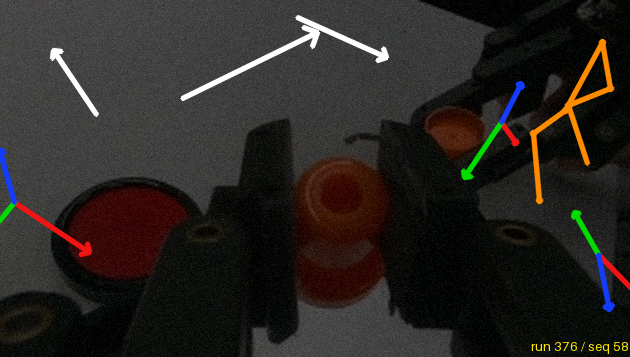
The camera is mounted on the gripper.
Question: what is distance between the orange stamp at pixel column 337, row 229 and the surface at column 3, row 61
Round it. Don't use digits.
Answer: twelve inches

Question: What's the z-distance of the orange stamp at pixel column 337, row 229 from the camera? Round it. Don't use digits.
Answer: four inches

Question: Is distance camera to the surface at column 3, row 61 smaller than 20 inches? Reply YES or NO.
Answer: YES

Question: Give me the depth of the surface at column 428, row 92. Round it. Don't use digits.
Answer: fifteen inches

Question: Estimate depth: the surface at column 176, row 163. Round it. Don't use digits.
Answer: eleven inches

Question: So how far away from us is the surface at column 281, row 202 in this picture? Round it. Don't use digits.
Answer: three inches

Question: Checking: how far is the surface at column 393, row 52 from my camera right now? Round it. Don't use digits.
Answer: sixteen inches

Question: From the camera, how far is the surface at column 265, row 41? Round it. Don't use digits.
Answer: fifteen inches

